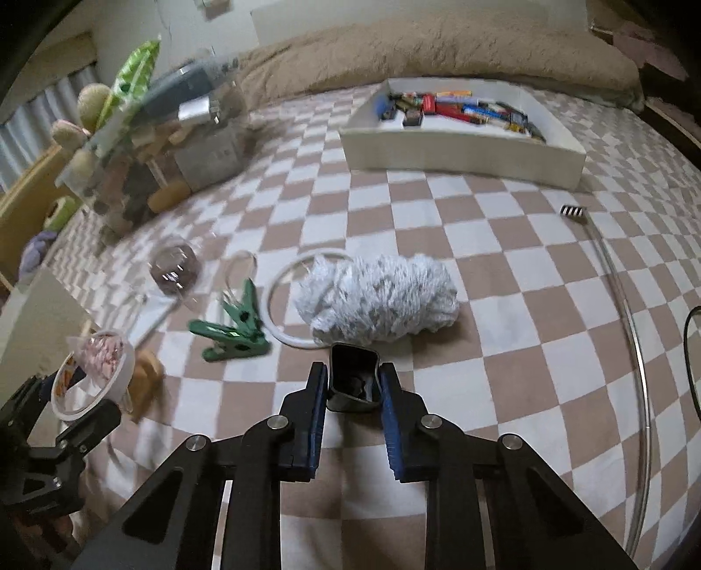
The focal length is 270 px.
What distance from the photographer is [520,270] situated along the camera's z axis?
0.161 meters

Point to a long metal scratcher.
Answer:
(637, 346)

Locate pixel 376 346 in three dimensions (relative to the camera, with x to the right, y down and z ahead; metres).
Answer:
(0.013, 0.025, 0.151)

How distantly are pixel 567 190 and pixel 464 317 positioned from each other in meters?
0.213

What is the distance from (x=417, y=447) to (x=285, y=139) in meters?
0.472

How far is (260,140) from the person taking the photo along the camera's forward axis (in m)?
0.428

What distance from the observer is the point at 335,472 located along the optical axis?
11.3 centimetres

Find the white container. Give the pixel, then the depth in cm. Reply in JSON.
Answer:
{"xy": [460, 145], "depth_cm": 21.6}

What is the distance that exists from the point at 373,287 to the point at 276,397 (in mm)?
84

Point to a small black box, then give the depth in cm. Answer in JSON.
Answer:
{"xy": [353, 386], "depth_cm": 12.0}

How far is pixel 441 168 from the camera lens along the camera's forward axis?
0.244m

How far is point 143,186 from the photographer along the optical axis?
0.322 metres

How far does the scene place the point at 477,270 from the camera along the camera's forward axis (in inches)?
6.65

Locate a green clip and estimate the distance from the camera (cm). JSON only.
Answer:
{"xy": [232, 333], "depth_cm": 15.4}

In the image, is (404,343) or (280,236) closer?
(404,343)

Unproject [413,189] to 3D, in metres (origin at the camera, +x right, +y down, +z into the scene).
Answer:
(0.058, -0.107, 0.237)

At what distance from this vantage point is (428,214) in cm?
21.3

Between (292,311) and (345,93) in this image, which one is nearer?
(292,311)

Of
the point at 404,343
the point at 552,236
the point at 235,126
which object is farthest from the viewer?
the point at 235,126

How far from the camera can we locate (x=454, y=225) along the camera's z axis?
199mm

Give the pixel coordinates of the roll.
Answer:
(94, 377)

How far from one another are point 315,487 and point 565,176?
0.333m
